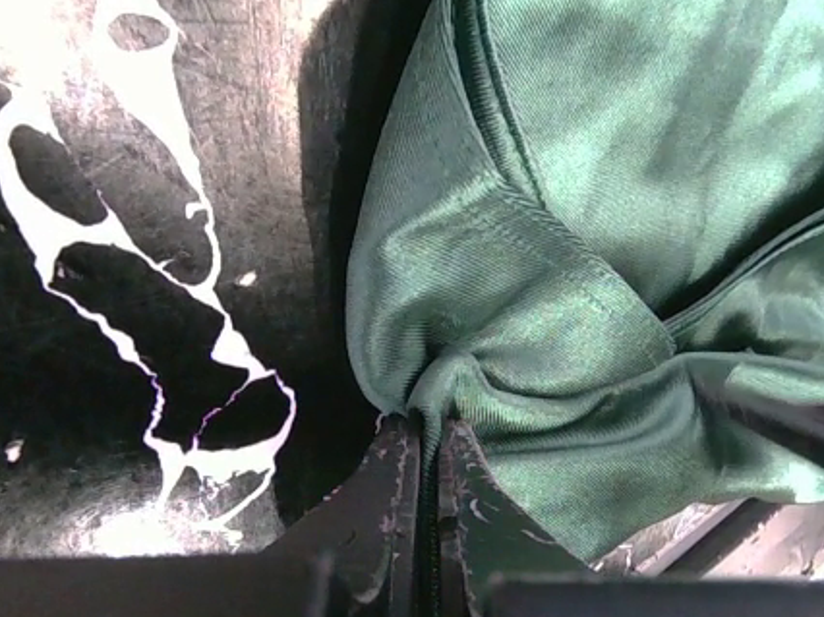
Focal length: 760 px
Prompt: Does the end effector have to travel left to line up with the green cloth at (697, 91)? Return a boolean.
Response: false

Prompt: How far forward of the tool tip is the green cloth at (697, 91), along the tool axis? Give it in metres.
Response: 0.074

